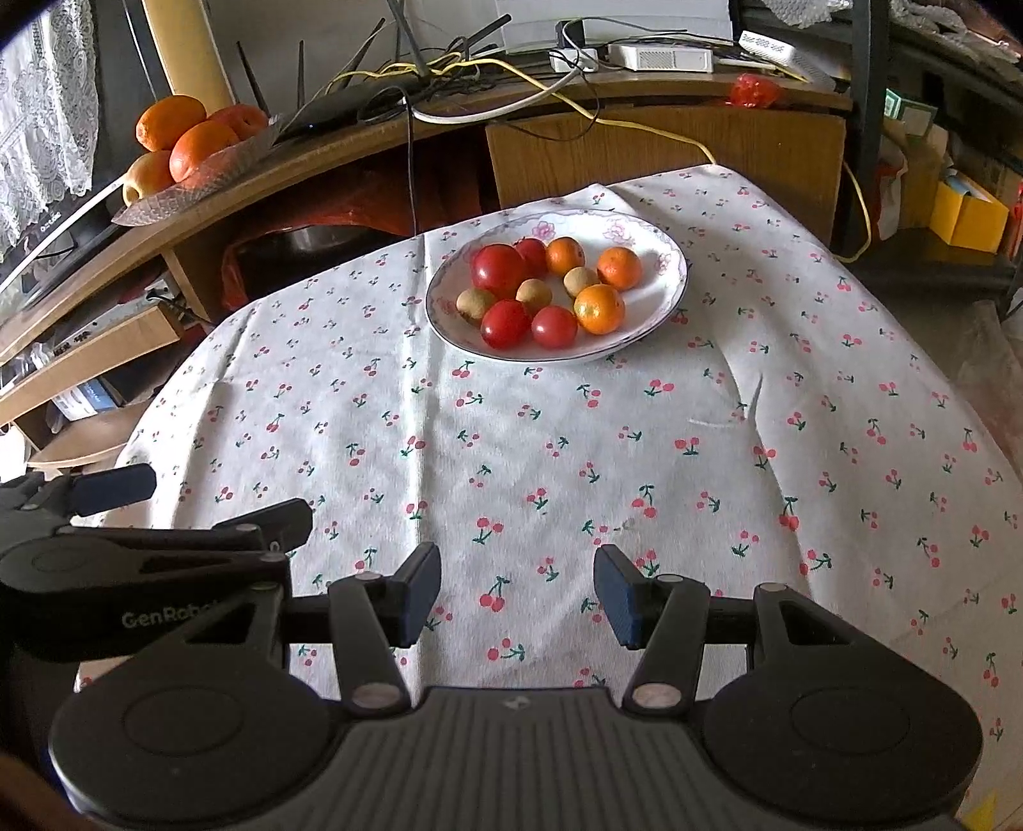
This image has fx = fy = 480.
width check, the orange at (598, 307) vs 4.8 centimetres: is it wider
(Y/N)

N

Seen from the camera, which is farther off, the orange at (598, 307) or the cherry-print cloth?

The orange

